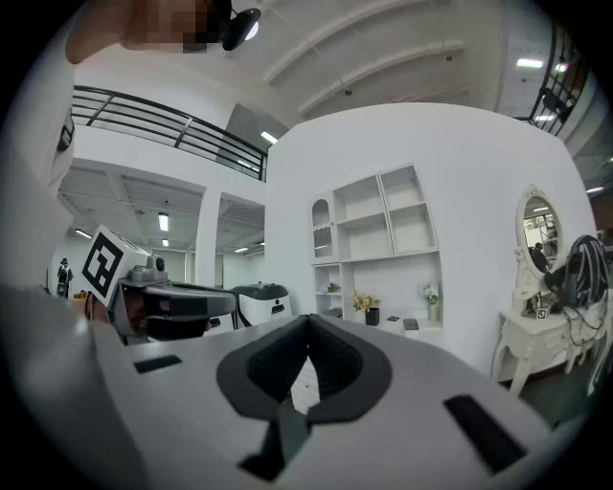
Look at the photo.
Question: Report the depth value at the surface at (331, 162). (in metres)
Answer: Roughly 1.584 m.

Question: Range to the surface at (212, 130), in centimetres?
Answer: Roughly 213.0 cm.

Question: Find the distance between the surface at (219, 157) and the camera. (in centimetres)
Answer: Roughly 225.0 cm.

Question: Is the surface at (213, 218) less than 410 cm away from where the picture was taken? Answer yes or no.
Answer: Yes.

